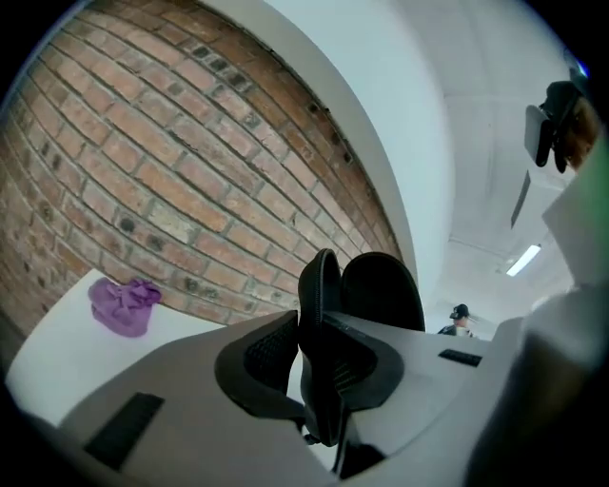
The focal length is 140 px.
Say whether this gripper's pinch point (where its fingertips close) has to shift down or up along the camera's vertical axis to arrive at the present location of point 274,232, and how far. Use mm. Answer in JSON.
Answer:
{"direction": "up", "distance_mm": 83}

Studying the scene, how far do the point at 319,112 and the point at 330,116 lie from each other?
0.04 metres

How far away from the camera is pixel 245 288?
383 millimetres

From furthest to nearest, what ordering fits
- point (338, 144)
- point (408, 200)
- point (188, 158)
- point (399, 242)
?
point (399, 242) → point (408, 200) → point (338, 144) → point (188, 158)

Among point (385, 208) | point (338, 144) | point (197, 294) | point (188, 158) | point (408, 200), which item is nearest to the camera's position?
point (188, 158)

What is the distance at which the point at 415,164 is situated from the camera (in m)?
0.45

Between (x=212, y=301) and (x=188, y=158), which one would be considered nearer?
(x=188, y=158)

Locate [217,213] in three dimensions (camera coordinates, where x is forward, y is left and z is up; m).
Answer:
(0.294, 0.197, 0.068)

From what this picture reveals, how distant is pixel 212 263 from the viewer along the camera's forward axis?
1.039 feet

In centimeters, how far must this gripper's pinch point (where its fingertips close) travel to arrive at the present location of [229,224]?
29.3

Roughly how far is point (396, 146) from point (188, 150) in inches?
21.67

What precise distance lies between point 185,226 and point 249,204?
15.7 cm

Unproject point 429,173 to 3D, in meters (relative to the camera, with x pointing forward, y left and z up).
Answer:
(0.575, -0.668, 0.372)

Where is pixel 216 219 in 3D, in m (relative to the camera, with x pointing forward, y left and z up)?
(0.296, 0.200, 0.055)

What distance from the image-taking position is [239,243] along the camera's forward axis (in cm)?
34.0

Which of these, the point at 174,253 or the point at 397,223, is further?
the point at 397,223

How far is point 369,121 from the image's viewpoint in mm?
271

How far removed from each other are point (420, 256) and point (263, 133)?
3.516ft

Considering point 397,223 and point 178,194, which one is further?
point 397,223

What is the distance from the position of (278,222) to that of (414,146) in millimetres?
600

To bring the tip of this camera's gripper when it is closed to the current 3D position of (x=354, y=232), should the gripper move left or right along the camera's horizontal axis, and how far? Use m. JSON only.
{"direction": "right", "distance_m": 0.199}

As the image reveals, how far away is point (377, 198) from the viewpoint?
599 millimetres

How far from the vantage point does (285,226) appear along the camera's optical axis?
1.305 ft

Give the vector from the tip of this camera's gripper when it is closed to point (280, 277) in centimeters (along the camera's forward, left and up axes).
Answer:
(32.5, 8.2, -5.2)

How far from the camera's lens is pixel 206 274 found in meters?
0.31

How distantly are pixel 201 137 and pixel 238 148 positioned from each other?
86 millimetres

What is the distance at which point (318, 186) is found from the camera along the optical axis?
418 mm
